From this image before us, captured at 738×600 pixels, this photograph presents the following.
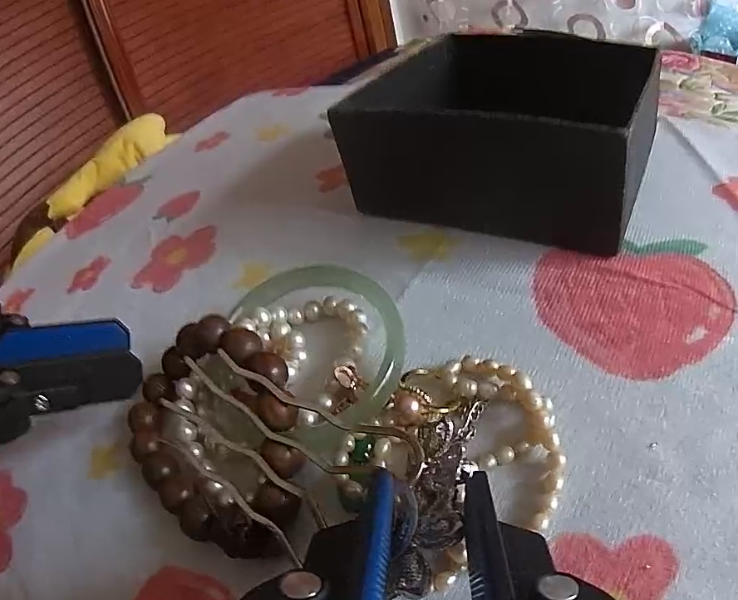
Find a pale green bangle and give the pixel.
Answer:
(386, 319)

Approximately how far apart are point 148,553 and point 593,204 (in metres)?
0.20

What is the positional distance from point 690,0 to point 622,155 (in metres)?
1.98

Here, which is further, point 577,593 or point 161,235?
point 161,235

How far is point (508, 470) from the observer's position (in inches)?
5.29

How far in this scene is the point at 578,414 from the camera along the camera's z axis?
0.466 ft

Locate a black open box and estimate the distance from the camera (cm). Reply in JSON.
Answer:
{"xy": [499, 141], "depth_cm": 18.0}

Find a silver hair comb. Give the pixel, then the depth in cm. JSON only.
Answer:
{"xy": [258, 457], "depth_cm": 15.0}

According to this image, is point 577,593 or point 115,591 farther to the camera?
point 115,591

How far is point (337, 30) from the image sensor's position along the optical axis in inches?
48.34

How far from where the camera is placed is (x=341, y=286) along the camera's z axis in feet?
0.67

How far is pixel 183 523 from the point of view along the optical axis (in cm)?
13.9

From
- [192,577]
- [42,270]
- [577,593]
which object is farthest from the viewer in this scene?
[42,270]

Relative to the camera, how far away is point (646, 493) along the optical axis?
0.385 ft

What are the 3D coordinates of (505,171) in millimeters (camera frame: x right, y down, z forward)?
(51, -50, 187)

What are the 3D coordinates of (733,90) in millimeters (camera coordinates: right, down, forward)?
(820, -526, 901)

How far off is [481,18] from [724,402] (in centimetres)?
225.6

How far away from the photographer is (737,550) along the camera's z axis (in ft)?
0.32

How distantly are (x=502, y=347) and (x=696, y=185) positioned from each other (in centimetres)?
14.5

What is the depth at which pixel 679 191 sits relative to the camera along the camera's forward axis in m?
0.21
